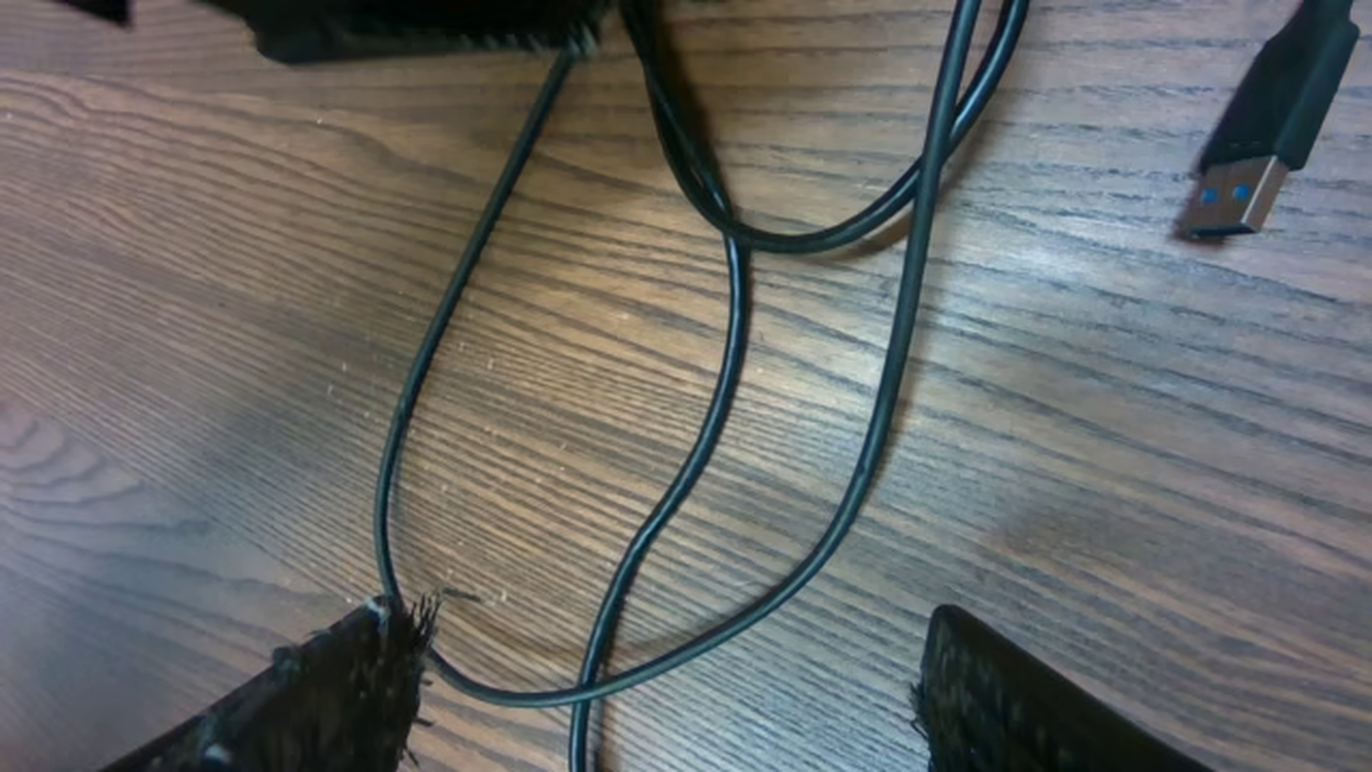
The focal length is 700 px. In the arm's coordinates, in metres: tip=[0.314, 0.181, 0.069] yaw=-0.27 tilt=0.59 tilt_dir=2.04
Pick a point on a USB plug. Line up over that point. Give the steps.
USB plug: pixel (1265, 136)
Going straight down, the gripper lands at: (816, 529)
Error right in the picture ≈ 0.082 m
Error up in the picture ≈ 0.079 m
Picture right, in the arm's axes = (cos(yaw), sin(yaw)) = (cos(-0.27), sin(-0.27)) = (0.964, -0.267)
Picture up, in the arm's axes = (-sin(yaw), cos(yaw)) = (0.267, 0.964)
Move = error right · picture right + error up · picture up = 0.082 · (0.964, -0.267) + 0.079 · (0.267, 0.964) = (0.100, 0.054) m
Target = tip + move = (0.314, 0.181) + (0.100, 0.054) = (0.414, 0.235) m
Length of the move = √(0.100² + 0.054²) = 0.114 m
Lined up to begin with (within 0.02 m)? 0.114 ≥ 0.02, so no
